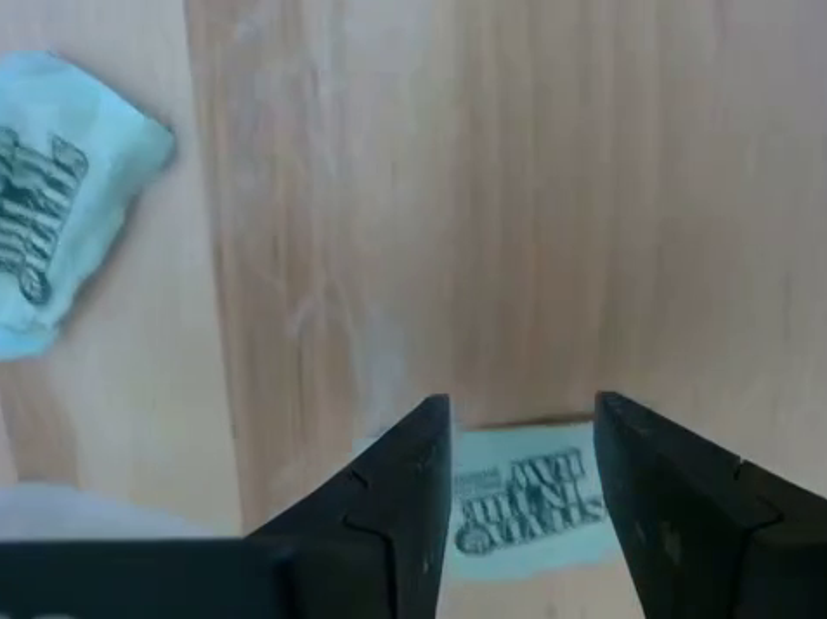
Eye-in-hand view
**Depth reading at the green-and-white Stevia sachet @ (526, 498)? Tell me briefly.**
Around 118 millimetres.

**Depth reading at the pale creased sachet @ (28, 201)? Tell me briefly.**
Around 97 millimetres.

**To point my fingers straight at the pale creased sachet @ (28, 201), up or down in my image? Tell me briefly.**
In the picture, up.

